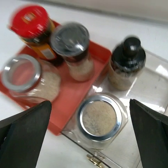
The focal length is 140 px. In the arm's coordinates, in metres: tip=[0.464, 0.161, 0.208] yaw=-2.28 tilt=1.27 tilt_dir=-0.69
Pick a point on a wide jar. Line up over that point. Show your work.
Wide jar: pixel (98, 117)
Going straight down, the gripper lands at: (94, 114)
Offset right in the picture ~ 0.006 m
Offset up in the picture ~ -0.004 m
Picture right, in the arm's axes = (cos(yaw), sin(yaw)) = (cos(-2.28), sin(-2.28)) = (-0.651, -0.759)
Picture up, in the arm's axes = (-sin(yaw), cos(yaw)) = (0.759, -0.651)
Move = offset right * picture right + offset up * picture up = 0.006 * (-0.651, -0.759) + (-0.004) * (0.759, -0.651) = (-0.007, -0.002) m
Goal = tip + move = (0.464, 0.161) + (-0.007, -0.002) = (0.457, 0.159) m
Length of the move = sqrt((-0.007)**2 + (-0.002)**2) = 0.007 m
Lined up before the move (within 0.02 m)? 0.007 < 0.02, so yes
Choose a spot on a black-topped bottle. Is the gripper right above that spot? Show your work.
Black-topped bottle: pixel (126, 63)
Going straight down, the gripper lands at: (94, 114)
Offset right in the picture ~ 0.053 m
Offset up in the picture ~ 0.076 m
Picture right, in the arm's axes = (cos(yaw), sin(yaw)) = (cos(-2.28), sin(-2.28)) = (-0.651, -0.759)
Picture up, in the arm's axes = (-sin(yaw), cos(yaw)) = (0.759, -0.651)
Move = offset right * picture right + offset up * picture up = 0.053 * (-0.651, -0.759) + 0.076 * (0.759, -0.651) = (0.023, -0.090) m
Goal = tip + move = (0.464, 0.161) + (0.023, -0.090) = (0.487, 0.071) m
Length of the move = sqrt(0.023**2 + (-0.090)**2) = 0.093 m
Lined up (within 0.02 m)? 0.093 >= 0.02, so no
